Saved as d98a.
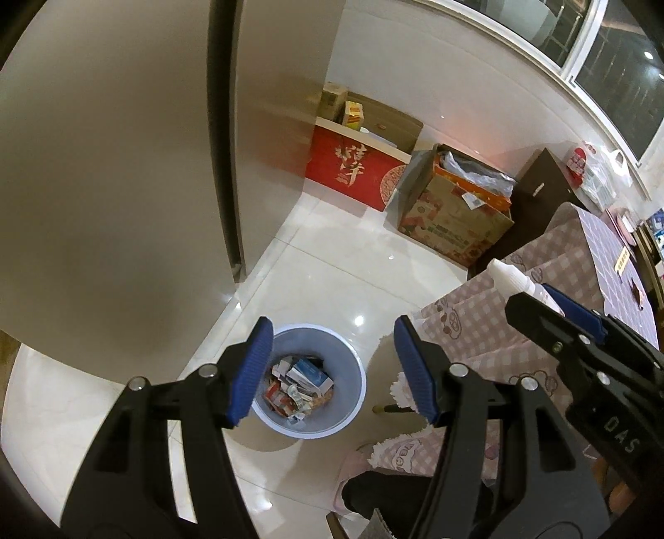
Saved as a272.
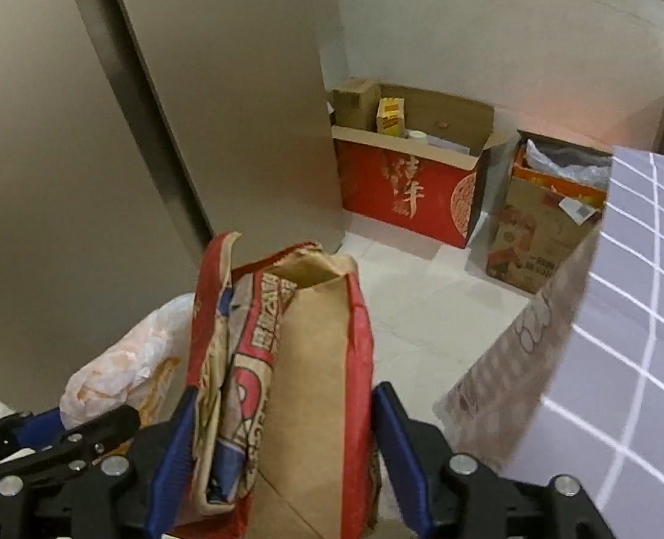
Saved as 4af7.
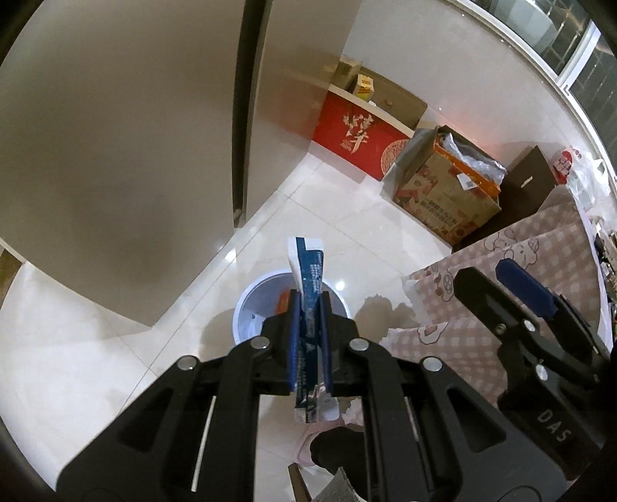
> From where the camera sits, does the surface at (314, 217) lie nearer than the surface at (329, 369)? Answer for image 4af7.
no
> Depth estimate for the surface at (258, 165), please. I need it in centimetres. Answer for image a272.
68.7 cm
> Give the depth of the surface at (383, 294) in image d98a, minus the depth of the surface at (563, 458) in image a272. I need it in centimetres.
81.5 cm
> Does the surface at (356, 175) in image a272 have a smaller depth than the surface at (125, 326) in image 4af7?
no
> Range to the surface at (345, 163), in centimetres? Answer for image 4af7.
107.1 cm
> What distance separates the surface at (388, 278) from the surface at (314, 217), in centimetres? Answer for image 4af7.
35.8 cm
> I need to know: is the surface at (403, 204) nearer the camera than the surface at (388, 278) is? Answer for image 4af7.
no
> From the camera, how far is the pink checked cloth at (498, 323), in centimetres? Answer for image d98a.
31.1 cm
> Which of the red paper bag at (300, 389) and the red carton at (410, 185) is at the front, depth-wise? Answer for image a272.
the red paper bag
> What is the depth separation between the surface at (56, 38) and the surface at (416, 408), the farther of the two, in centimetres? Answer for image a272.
50.8 cm
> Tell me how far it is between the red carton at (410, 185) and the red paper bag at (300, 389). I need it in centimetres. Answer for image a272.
100.8 cm
